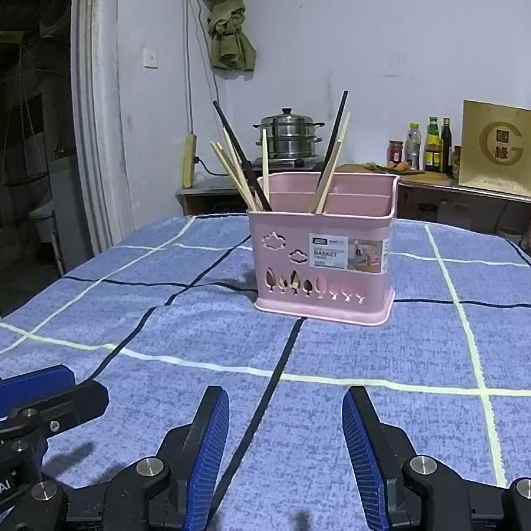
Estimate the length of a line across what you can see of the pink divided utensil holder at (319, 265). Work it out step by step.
Actual size ≈ 13.8 cm
Edge pixels: (252, 245), (388, 250)
Size in the image = sqrt((388 - 252)^2 + (250 - 245)^2) = 136 px
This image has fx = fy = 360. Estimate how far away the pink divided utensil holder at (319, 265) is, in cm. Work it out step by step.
Distance = focal length * actual size / size in the image = 360 * 13.8 / 136 = 36.5 cm
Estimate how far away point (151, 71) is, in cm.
115.0
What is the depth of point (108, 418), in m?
0.25
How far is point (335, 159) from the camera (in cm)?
34.6
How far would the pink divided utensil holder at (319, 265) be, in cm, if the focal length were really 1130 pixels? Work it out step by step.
Distance = focal length * actual size / size in the image = 1130 * 13.8 / 136 = 114.7 cm
